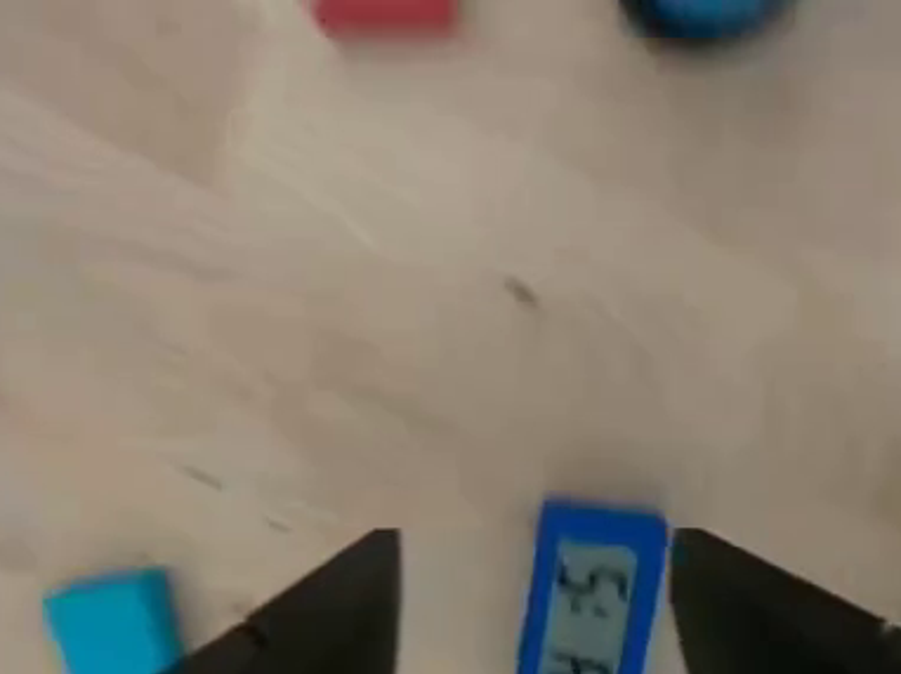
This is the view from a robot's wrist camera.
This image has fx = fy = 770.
(1) Keeping the light blue block at <109, 613> visible while masking the blue timer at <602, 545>, from which side of the image should a card slide in: right or left? Answer in JSON.
Solution: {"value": "right"}
(2) Suppose the picture is mirrored top-to-bottom. Is the blue timer then to the right or left of the light blue block at <109, 613>? Answer in JSON.
Solution: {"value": "right"}
